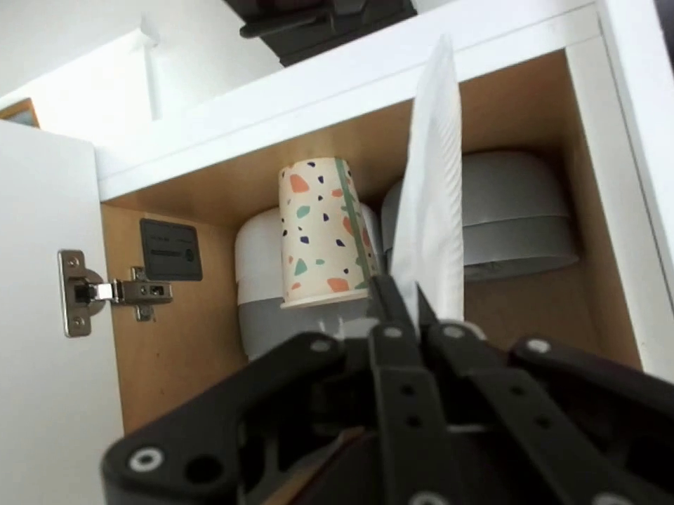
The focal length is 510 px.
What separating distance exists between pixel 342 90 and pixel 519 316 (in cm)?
38.1

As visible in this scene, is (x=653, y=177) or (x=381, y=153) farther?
(x=381, y=153)

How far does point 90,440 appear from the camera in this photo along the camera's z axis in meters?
0.357

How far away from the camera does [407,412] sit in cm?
9.2

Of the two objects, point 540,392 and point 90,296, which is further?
point 90,296

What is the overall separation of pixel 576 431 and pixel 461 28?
282 mm

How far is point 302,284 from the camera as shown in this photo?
38.5 cm

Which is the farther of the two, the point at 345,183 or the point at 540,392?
the point at 345,183

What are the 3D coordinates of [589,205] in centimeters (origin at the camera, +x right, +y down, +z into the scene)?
(15.9, -3.0, 34.0)

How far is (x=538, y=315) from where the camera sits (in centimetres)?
59.9

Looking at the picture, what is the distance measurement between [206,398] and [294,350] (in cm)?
2.5

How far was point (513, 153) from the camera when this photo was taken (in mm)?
453

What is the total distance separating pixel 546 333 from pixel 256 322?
324 millimetres

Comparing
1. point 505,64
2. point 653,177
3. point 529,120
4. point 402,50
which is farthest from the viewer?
point 529,120

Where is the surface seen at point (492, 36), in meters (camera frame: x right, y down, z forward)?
(0.090, -0.126, 0.308)

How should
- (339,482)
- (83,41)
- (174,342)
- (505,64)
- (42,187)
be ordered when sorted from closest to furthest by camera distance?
(339,482) → (505,64) → (42,187) → (174,342) → (83,41)

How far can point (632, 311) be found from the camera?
0.886 ft

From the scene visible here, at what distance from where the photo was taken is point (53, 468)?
329 millimetres

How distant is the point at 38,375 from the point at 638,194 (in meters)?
0.375

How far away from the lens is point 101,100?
89.1 cm

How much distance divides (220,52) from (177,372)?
0.546 m

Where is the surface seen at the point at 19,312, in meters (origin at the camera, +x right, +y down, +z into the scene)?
(-0.214, 0.040, 0.332)

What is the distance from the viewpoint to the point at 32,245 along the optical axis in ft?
1.149
